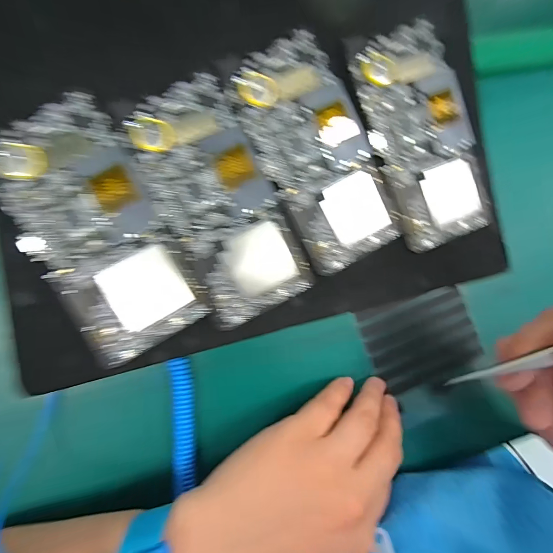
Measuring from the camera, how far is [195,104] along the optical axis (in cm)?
19.6

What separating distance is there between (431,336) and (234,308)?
0.531ft

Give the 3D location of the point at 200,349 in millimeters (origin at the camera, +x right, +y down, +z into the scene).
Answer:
(-49, 46, 202)

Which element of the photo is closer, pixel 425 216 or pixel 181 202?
pixel 181 202

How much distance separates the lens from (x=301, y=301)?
0.224 metres

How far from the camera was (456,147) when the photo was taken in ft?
0.788

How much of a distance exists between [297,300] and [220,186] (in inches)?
3.67

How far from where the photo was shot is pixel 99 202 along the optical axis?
0.182 metres

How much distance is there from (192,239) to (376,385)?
16.3cm

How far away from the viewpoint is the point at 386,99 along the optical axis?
0.741 ft

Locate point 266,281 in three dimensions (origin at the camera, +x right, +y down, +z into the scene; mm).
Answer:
(-7, 3, 211)

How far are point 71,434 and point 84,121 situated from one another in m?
0.197

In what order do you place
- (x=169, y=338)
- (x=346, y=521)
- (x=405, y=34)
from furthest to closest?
1. (x=405, y=34)
2. (x=169, y=338)
3. (x=346, y=521)

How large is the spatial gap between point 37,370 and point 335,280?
19.5 centimetres

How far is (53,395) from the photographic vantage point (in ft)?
0.655

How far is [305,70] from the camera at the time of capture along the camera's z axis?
0.210 m

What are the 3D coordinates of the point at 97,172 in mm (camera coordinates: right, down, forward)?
(-107, -62, 181)

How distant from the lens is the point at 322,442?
18.4 cm

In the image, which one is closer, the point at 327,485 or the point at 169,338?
the point at 327,485

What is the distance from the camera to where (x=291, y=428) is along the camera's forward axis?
0.615 feet

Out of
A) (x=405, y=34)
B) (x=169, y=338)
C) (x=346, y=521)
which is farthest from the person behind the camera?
(x=405, y=34)

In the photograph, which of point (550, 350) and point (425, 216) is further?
point (425, 216)

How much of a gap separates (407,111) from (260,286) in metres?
0.165
